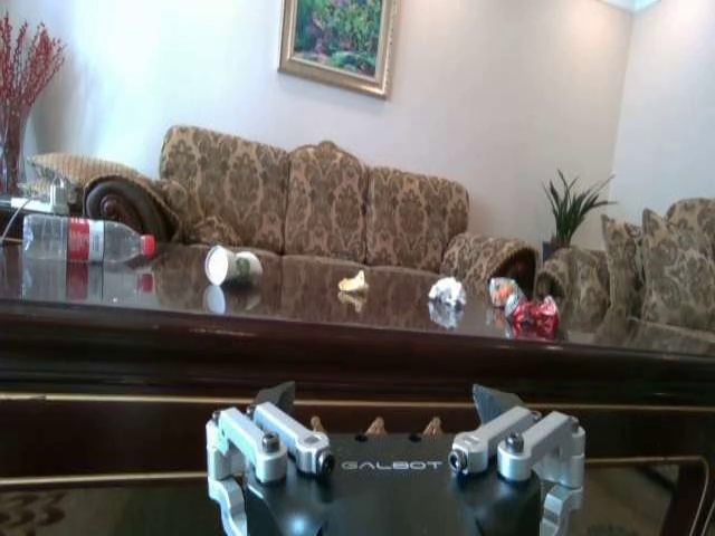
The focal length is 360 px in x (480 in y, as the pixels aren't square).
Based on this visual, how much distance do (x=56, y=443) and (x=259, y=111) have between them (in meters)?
2.27

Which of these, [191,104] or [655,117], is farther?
[655,117]

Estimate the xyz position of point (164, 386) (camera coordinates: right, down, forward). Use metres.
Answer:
(-0.290, 0.127, 0.526)

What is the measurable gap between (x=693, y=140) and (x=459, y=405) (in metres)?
3.21

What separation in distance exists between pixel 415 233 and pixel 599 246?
189.6cm

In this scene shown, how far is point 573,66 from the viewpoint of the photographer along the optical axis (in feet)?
10.15

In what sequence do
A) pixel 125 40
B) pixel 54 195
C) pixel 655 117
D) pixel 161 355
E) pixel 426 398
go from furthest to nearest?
pixel 655 117 → pixel 125 40 → pixel 54 195 → pixel 426 398 → pixel 161 355

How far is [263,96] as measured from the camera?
2.51m

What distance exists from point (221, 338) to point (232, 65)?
2331 mm

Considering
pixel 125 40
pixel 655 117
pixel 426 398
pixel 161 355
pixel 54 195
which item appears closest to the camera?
pixel 161 355

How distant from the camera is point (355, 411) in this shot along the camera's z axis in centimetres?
61.2

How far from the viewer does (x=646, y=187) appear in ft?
9.84

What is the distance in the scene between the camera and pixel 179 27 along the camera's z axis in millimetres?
2345

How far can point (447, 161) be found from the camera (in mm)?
2873

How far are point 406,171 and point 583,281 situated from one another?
1.40 meters

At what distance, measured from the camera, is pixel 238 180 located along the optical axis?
2.20m

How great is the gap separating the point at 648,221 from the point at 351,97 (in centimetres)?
188.8

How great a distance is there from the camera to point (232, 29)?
7.956 ft

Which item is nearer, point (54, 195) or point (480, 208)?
point (54, 195)

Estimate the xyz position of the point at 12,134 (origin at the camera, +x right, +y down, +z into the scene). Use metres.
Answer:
(-1.956, -0.571, 2.014)

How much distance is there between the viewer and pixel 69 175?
1.78 m

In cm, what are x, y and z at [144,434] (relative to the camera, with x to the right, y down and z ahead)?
(-32.1, 18.1, 52.8)

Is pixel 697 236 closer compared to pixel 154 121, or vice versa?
pixel 697 236
